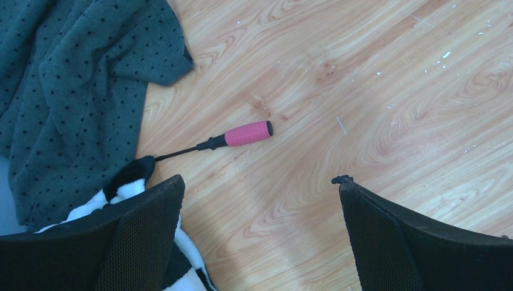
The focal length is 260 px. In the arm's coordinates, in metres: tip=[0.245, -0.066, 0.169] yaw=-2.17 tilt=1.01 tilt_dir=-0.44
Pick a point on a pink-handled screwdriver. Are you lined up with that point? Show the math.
Pink-handled screwdriver: at (251, 133)
Going straight down, the gripper lands at: (294, 181)
Offset right in the image ≈ -0.046 m
Offset up in the image ≈ 0.052 m
Image right, in the arm's axes = (cos(yaw), sin(yaw)) = (cos(-2.17), sin(-2.17)) = (-0.564, -0.826)
Image up, in the arm's axes = (-sin(yaw), cos(yaw)) = (0.826, -0.564)
Move = offset right × image right + offset up × image up = -0.046 × (-0.564, -0.826) + 0.052 × (0.826, -0.564) = (0.069, 0.009) m
New position = tip + move = (0.245, -0.066) + (0.069, 0.009) = (0.314, -0.057) m
Distance to move = √(0.069² + 0.009²) = 0.070 m
Lined up (within 0.02 m)? 0.070 ≥ 0.02, so no
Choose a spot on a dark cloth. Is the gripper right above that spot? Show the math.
Dark cloth: at (86, 48)
Going straight down, the gripper lands at: (294, 181)
Offset right in the image ≈ -0.241 m
Offset up in the image ≈ 0.150 m
Image right, in the arm's axes = (cos(yaw), sin(yaw)) = (cos(-2.17), sin(-2.17)) = (-0.564, -0.826)
Image up, in the arm's axes = (-sin(yaw), cos(yaw)) = (0.826, -0.564)
Move = offset right × image right + offset up × image up = -0.241 × (-0.564, -0.826) + 0.150 × (0.826, -0.564) = (0.260, 0.114) m
New position = tip + move = (0.245, -0.066) + (0.260, 0.114) = (0.505, 0.048) m
Distance to move = √(0.260² + 0.114²) = 0.284 m
Lined up (within 0.02 m)? 0.284 ≥ 0.02, so no
